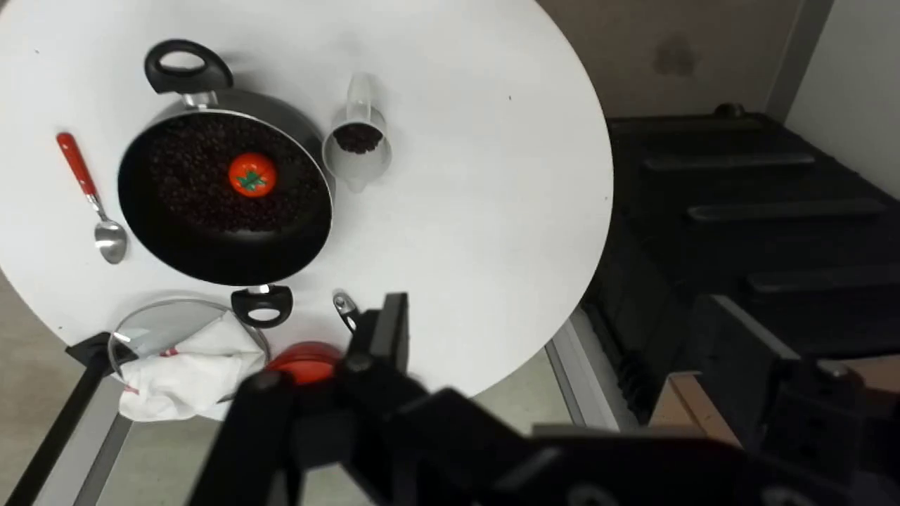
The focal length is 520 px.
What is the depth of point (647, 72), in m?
1.47
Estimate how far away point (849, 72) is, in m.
1.34
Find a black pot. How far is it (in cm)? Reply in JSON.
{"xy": [226, 257], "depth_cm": 72.8}
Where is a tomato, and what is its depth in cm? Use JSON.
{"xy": [251, 171], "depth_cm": 66.9}
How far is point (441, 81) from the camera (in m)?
0.65
